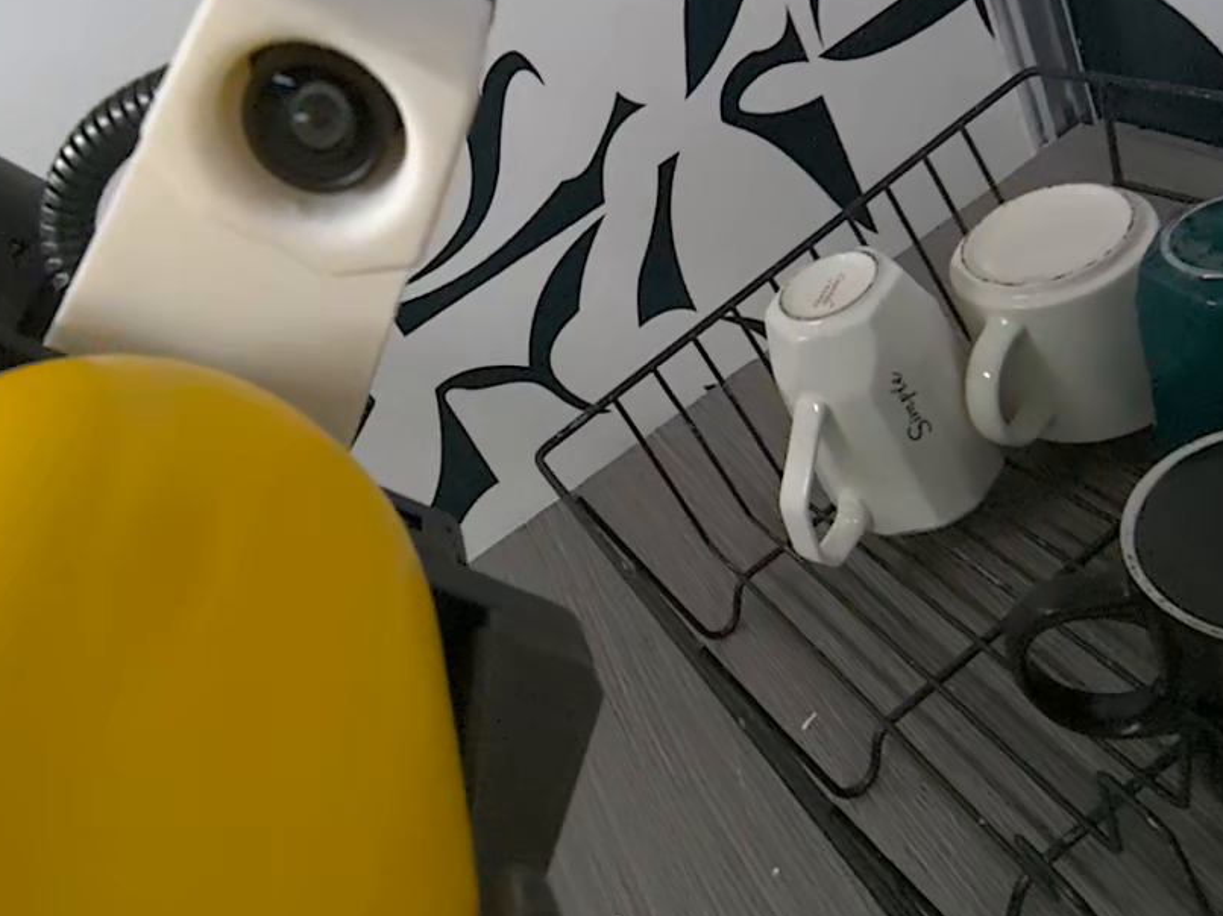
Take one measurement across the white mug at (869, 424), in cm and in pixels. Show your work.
Physical size ~ 12.1 cm
Opposite edges: (812, 264), (907, 531)
Apparent size = sqrt((907 - 812)**2 + (531 - 264)**2) = 283 px
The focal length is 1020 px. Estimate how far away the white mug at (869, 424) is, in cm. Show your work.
Distance from the camera = focal length * physical size / apparent size = 1020 * 12.1 / 283 = 43.6 cm
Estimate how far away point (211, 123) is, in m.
0.121
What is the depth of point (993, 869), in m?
0.377
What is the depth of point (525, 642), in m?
0.150
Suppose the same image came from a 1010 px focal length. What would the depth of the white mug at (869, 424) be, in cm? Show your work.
Distance from the camera = focal length * physical size / apparent size = 1010 * 12.1 / 283 = 43.2 cm
